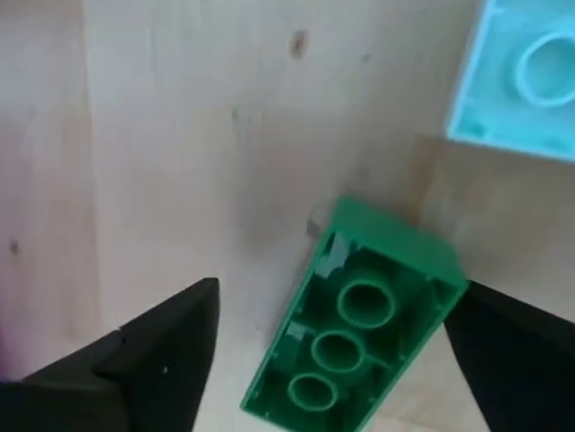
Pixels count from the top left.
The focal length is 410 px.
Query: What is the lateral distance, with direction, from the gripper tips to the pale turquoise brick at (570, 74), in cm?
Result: right by 4.0 centimeters
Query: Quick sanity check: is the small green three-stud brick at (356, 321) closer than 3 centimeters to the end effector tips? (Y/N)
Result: Y
